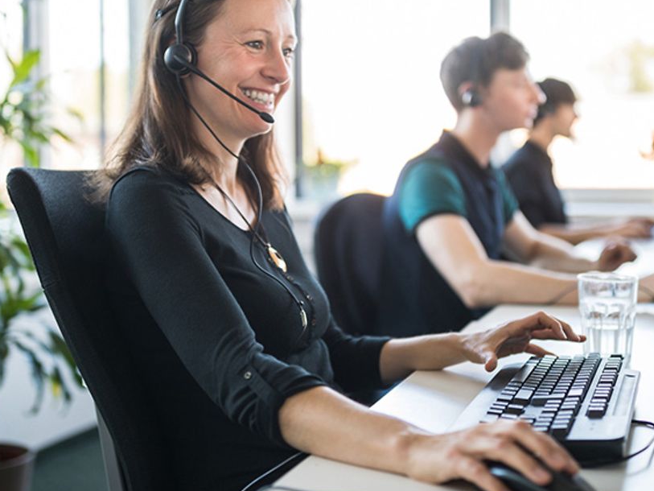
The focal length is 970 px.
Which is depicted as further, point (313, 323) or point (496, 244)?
point (496, 244)

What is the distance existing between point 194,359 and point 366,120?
140 inches

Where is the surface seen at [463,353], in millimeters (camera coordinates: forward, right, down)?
(1406, 197, 155)

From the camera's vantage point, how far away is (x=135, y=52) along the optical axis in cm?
415

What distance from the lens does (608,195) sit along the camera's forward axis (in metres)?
4.31

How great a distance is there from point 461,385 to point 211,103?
556mm

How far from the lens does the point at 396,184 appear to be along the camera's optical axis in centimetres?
232

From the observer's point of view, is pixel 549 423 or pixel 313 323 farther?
pixel 313 323

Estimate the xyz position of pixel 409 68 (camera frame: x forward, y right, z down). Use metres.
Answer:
(4.47, 0.39, -0.83)

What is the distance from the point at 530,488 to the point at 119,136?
2.89 ft

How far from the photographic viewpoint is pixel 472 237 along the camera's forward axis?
7.01 ft

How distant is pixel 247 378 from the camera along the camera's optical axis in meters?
1.05

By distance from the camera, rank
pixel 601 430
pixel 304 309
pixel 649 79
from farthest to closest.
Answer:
pixel 649 79, pixel 304 309, pixel 601 430

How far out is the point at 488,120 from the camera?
2.54m

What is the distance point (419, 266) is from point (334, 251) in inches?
7.7

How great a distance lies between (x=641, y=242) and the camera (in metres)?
3.38

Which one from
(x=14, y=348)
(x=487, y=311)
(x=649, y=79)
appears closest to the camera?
(x=487, y=311)

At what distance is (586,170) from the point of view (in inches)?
171

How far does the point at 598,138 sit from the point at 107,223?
3411mm

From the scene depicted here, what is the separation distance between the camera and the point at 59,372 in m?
2.54

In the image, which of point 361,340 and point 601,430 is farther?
point 361,340

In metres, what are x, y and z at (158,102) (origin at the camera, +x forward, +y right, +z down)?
(1.43, -0.25, -0.21)

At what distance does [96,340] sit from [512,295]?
3.50 feet
